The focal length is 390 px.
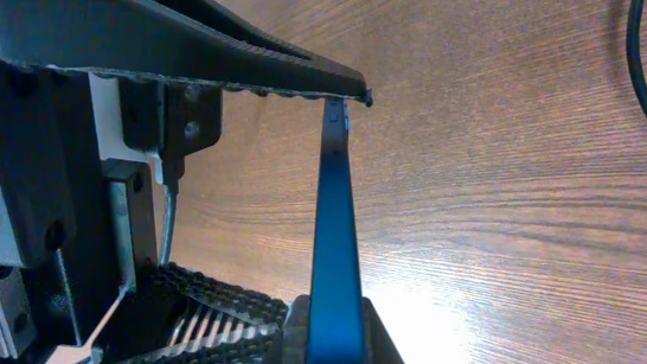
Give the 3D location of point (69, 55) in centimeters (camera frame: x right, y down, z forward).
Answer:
(-4.9, -2.4, 7.5)

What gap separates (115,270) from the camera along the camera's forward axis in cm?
14.9

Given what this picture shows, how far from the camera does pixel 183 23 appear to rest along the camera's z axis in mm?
81

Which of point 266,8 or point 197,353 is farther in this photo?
point 266,8

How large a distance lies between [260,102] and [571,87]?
30.8cm

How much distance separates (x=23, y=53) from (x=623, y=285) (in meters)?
0.24

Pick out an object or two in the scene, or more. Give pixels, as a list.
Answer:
- black cable (639, 80)

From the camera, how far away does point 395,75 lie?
0.912 ft

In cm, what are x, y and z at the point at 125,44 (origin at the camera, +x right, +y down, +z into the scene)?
(-3.9, -2.7, 7.7)

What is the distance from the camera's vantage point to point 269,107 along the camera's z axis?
1.350 feet

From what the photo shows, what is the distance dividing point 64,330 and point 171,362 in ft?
0.12

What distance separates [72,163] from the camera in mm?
114

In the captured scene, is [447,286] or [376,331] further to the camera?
[447,286]

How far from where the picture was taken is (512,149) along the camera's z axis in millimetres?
217

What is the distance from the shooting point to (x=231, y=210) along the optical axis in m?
0.50

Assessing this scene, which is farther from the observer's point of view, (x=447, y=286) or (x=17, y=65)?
(x=447, y=286)

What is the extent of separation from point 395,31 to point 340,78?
0.20 metres

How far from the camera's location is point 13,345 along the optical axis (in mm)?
114
